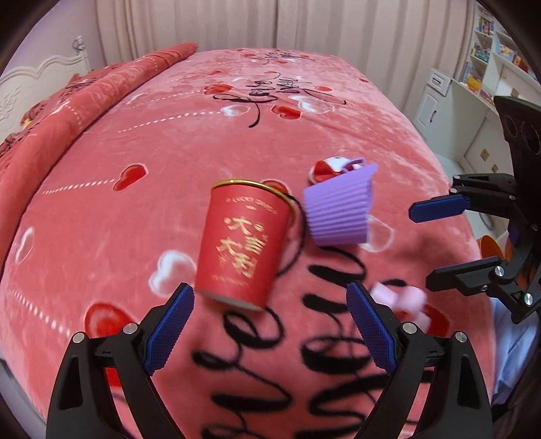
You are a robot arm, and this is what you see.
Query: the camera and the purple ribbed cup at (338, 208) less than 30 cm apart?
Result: Yep
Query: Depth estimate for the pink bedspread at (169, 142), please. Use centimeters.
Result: 29.6 cm or so.
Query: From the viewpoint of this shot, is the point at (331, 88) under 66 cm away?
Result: Yep
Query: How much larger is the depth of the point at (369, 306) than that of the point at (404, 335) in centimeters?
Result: About 2.2 cm.
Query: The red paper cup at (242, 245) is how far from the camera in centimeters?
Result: It's about 12.9 cm away.
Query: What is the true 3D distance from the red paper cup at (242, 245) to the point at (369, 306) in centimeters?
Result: That's roughly 8.2 cm.
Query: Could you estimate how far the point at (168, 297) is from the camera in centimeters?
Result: About 16.2 cm from the camera.
